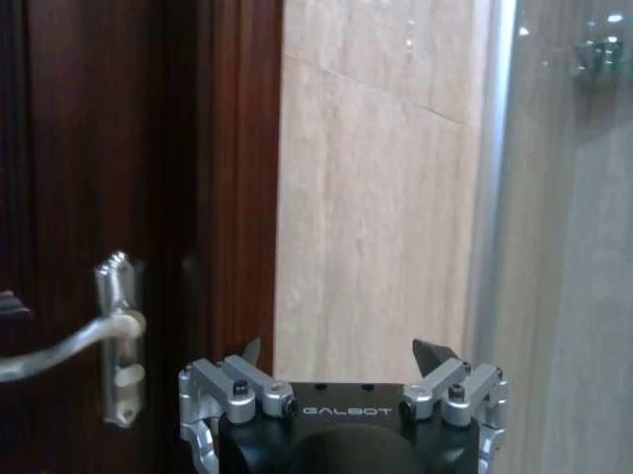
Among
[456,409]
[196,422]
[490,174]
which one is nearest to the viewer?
[456,409]

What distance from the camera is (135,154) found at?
343 millimetres

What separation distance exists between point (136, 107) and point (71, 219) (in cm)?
10.6

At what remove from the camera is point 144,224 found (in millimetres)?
355

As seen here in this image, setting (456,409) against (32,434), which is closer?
(456,409)

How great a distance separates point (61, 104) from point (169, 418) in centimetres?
27.5

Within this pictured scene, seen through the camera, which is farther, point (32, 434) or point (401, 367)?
point (401, 367)

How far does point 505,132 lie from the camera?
0.615 m

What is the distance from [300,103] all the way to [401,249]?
0.240 meters

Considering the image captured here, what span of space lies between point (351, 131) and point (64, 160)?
309 mm

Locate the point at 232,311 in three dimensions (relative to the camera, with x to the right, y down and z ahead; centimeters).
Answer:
(-8.7, 5.2, 32.1)

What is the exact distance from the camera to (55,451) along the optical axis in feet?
1.084

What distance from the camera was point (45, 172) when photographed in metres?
0.302

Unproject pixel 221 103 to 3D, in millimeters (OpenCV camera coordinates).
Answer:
(-91, -95, 296)

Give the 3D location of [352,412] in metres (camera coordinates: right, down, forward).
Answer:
(0.013, 0.051, 0.128)

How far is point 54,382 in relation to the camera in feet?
1.056

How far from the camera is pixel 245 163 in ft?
1.021

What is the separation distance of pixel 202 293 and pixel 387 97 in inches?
12.27

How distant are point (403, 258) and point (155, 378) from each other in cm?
36.2

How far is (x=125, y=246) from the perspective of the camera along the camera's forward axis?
347mm

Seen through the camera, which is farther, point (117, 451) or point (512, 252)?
point (512, 252)

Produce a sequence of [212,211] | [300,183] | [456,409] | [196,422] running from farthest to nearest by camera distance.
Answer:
[300,183] → [212,211] → [196,422] → [456,409]

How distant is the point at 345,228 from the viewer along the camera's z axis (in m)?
0.425
